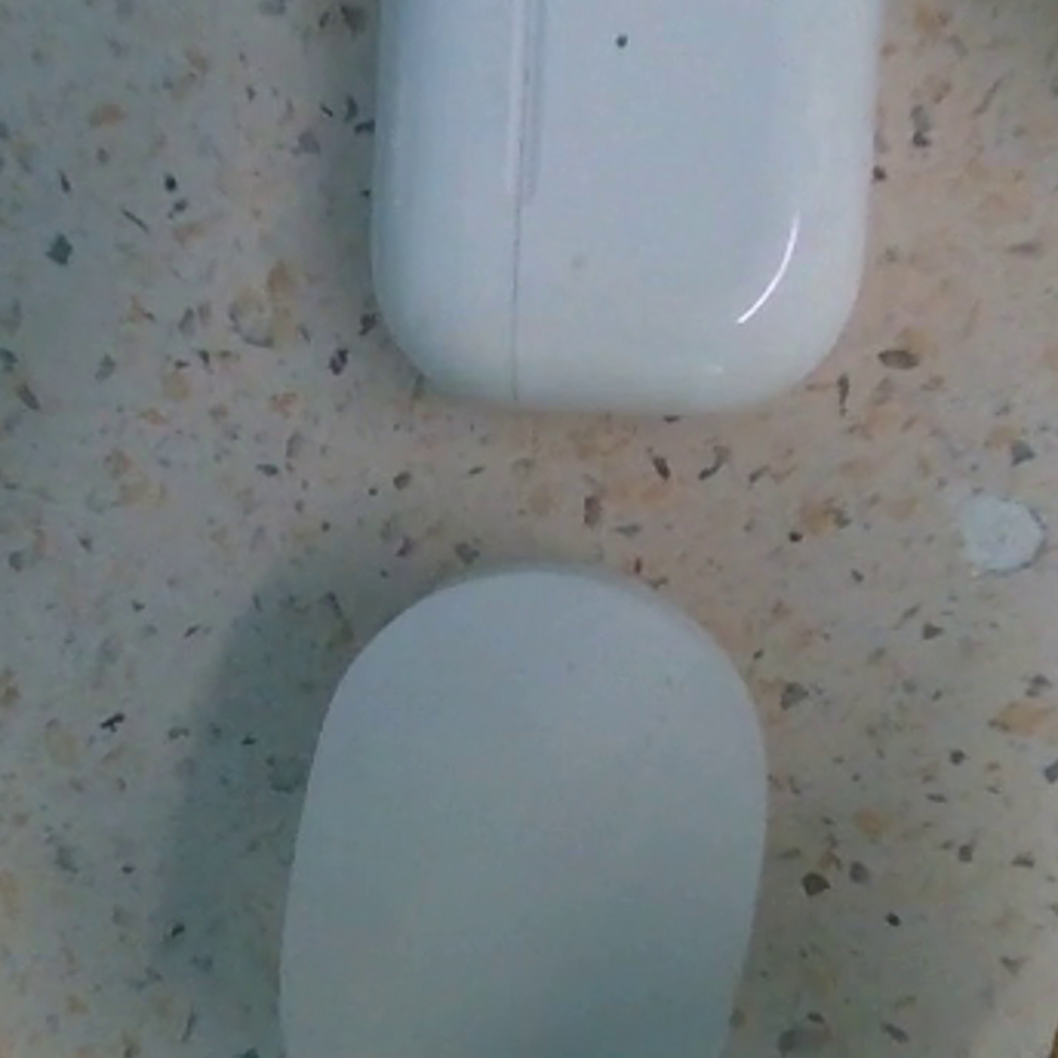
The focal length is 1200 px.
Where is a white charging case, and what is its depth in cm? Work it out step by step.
Position in the image: (625, 99)
Edge pixels: (379, 114), (871, 133)
Span in the image = √((871 − 379)² + (133 − 114)²) = 492 px
Physical span ≈ 4.3 cm
Depth = focal length × physical span ÷ span in the image = 1200 × 4.3 ÷ 492 = 10.5 cm
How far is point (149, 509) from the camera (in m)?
0.131
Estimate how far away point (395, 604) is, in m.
0.128
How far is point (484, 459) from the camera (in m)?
0.125
